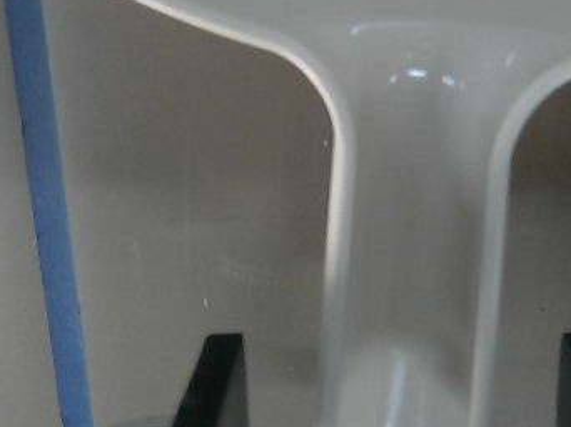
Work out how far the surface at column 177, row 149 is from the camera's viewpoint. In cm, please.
20.8 centimeters.
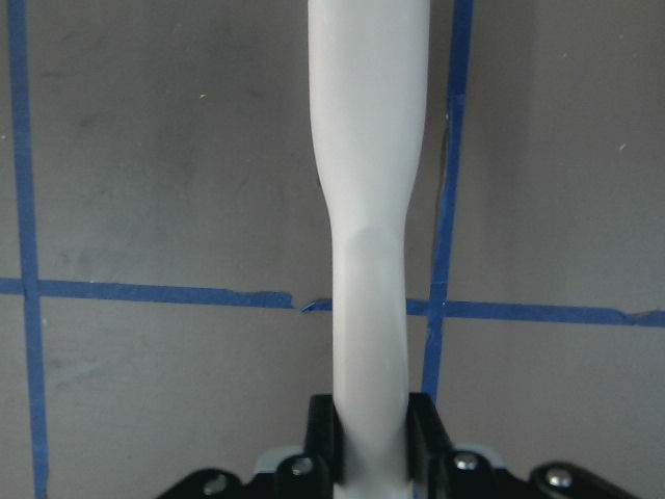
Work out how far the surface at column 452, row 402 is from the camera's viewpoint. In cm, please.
28.8 centimeters.
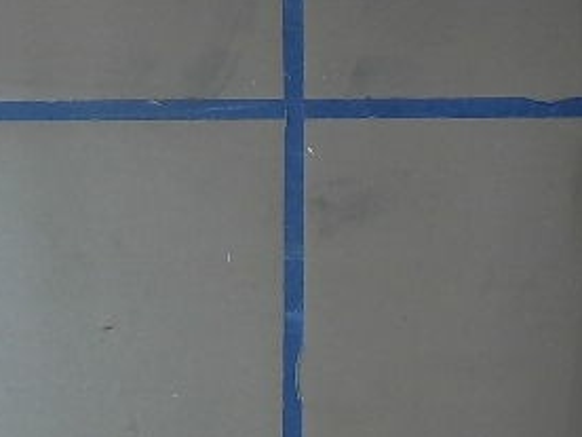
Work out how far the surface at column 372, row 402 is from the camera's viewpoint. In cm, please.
50.0 centimeters.
